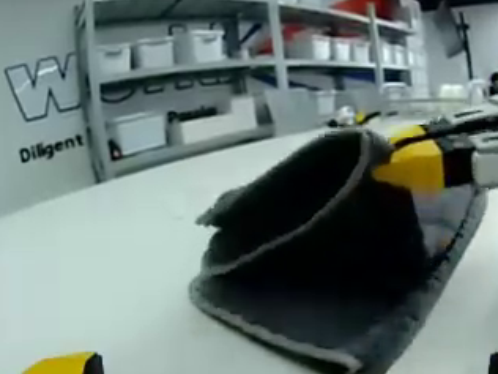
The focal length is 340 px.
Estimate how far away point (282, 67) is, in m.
2.547
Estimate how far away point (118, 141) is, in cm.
203.3
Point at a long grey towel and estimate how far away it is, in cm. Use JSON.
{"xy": [330, 264], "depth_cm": 23.9}
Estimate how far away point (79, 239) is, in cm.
41.7
